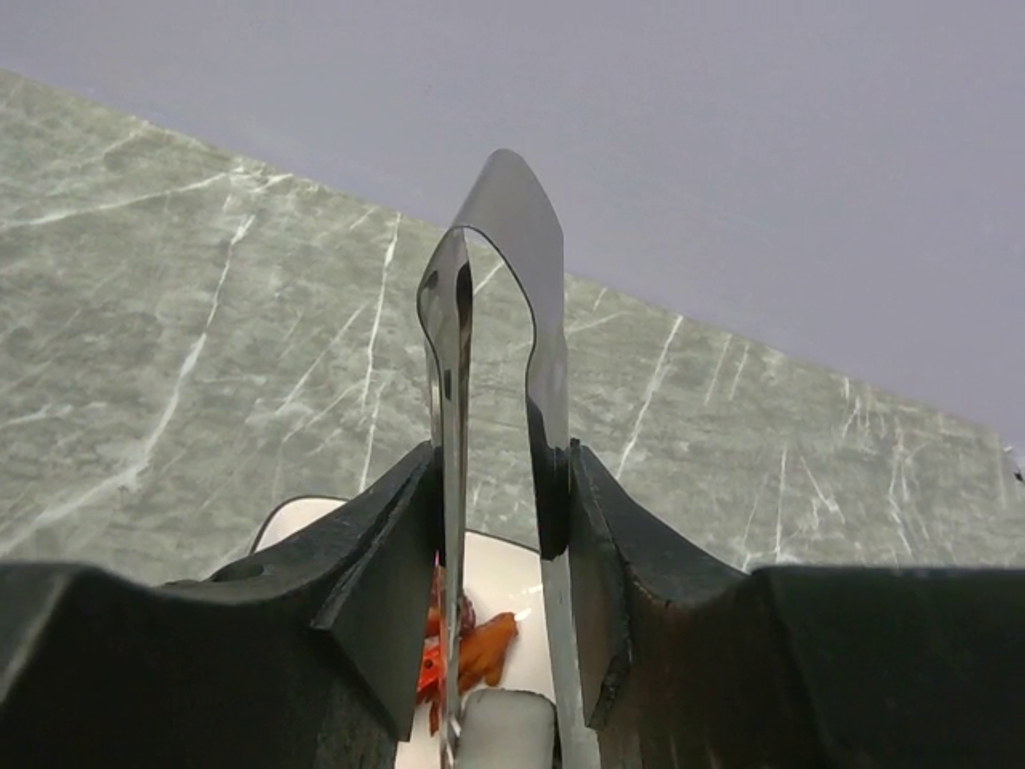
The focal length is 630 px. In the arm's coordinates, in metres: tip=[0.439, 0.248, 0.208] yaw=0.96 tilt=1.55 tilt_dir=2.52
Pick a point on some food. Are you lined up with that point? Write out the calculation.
Food: pixel (486, 641)
Spot straight below the gripper: (393, 669)
Offset right in the image ≈ 0.037 m
Offset up in the image ≈ 0.008 m
Image right, in the arm's axes = (cos(yaw), sin(yaw)) = (cos(0.96), sin(0.96)) = (0.574, 0.819)
Image up, in the arm's axes = (-sin(yaw), cos(yaw)) = (-0.819, 0.574)
Move = offset right × image right + offset up × image up = 0.037 × (0.574, 0.819) + 0.008 × (-0.819, 0.574) = (0.015, 0.035) m
New position = tip + move = (0.439, 0.248) + (0.015, 0.035) = (0.454, 0.283) m
Distance to move = √(0.015² + 0.035²) = 0.038 m
Lined up (within 0.02 m)? 0.038 ≥ 0.02, so no
